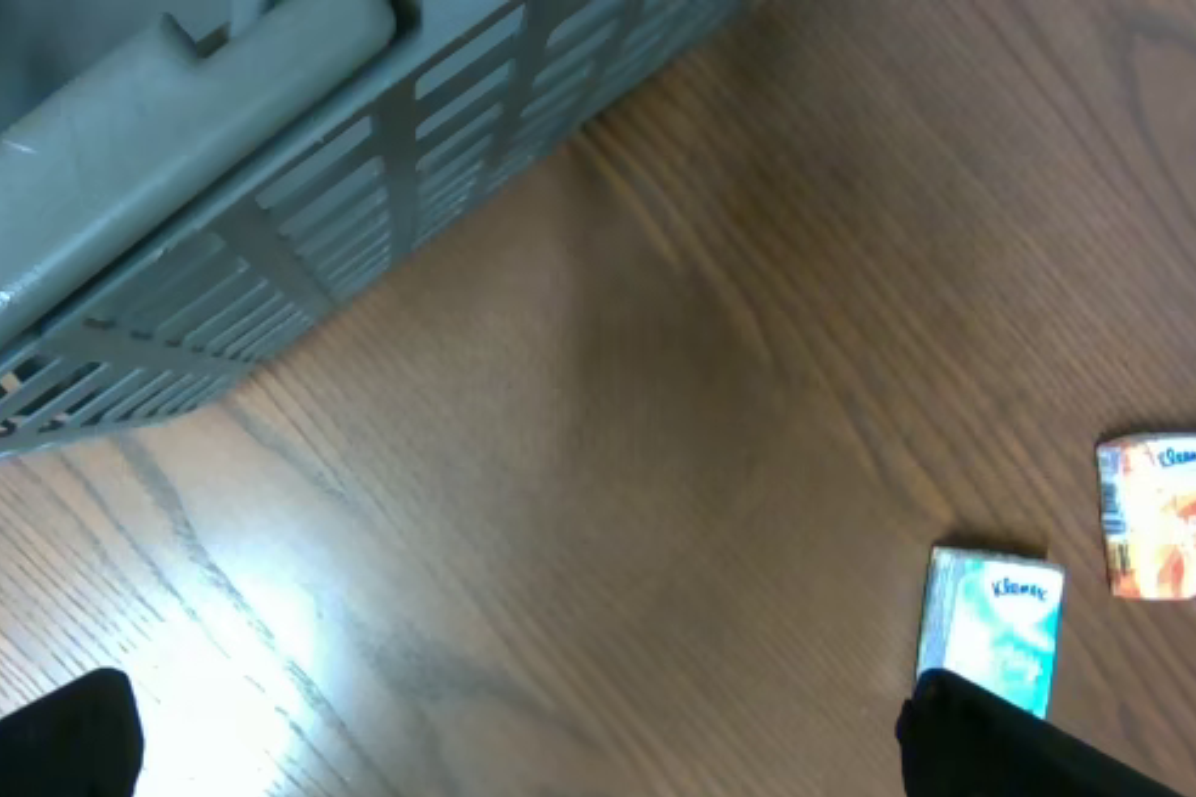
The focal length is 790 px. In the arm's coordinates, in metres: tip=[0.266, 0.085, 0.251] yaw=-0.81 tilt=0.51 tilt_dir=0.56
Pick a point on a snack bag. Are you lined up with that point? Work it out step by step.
Snack bag: at (1170, 472)
Going straight down, the gripper lands at: (445, 539)
Gap right in the picture ≈ 0.326 m
Gap up in the picture ≈ 0.033 m
Picture right, in the arm's axes = (cos(yaw), sin(yaw)) = (cos(-0.81), sin(-0.81)) = (0.689, -0.724)
Picture up, in the arm's axes = (-sin(yaw), cos(yaw)) = (0.724, 0.689)
Move = gap right × picture right + gap up × picture up = 0.326 × (0.689, -0.724) + 0.033 × (0.724, 0.689) = (0.249, -0.213) m
Goal = tip + move = (0.266, 0.085) + (0.249, -0.213) = (0.515, -0.128) m
Length of the move = √(0.249² + (-0.213)²) = 0.328 m
Lined up (within 0.02 m)? 0.328 ≥ 0.02, so no
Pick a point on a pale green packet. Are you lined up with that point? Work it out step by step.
Pale green packet: at (997, 594)
Going straight down, the gripper lands at: (445, 539)
Gap right in the picture ≈ 0.241 m
Gap up in the picture ≈ -0.021 m
Picture right, in the arm's axes = (cos(yaw), sin(yaw)) = (cos(-0.81), sin(-0.81)) = (0.689, -0.724)
Picture up, in the arm's axes = (-sin(yaw), cos(yaw)) = (0.724, 0.689)
Move = gap right × picture right + gap up × picture up = 0.241 × (0.689, -0.724) + (-0.021) × (0.724, 0.689) = (0.151, -0.189) m
Goal = tip + move = (0.266, 0.085) + (0.151, -0.189) = (0.417, -0.104) m
Length of the move = √(0.151² + (-0.189)²) = 0.242 m
Lined up (within 0.02 m)? 0.242 ≥ 0.02, so no
